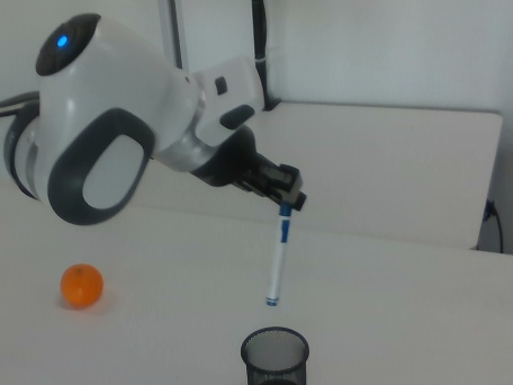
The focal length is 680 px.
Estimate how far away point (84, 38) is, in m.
0.562
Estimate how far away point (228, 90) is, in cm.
64.0
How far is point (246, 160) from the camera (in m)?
0.702
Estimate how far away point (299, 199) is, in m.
0.791
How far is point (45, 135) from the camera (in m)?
0.593
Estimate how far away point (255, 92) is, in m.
0.629
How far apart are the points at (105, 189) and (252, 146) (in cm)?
18.5
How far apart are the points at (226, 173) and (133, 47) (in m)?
0.177
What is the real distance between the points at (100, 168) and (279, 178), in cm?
21.6
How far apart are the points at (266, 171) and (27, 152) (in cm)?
25.2
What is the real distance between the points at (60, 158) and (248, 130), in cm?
22.1
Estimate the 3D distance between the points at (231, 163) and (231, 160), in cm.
0.4
